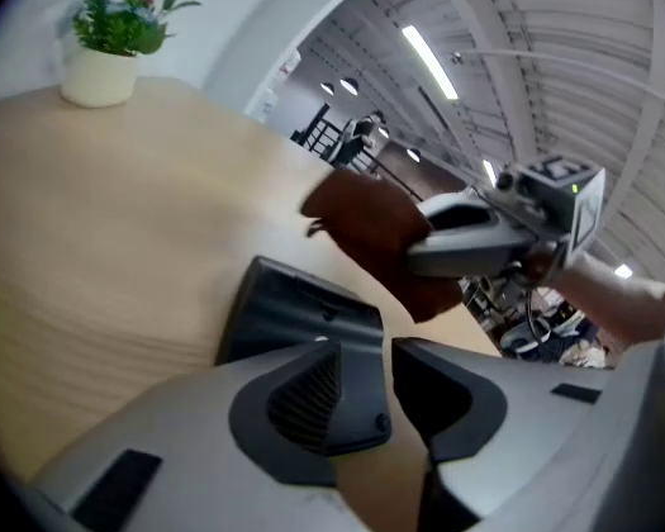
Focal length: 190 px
* **deeper object, pixel (422,262) vs pixel (223,96):** pixel (223,96)
* **camera distance difference pixel (209,252) vs pixel (413,232):** 4 cm
* **depth reading for pixel (485,109):** 184 cm
* **range to pixel (195,304):** 12 cm
* **pixel (517,100) range from camera:** 107 cm
* **pixel (485,109) → pixel (422,262) length:** 385 cm
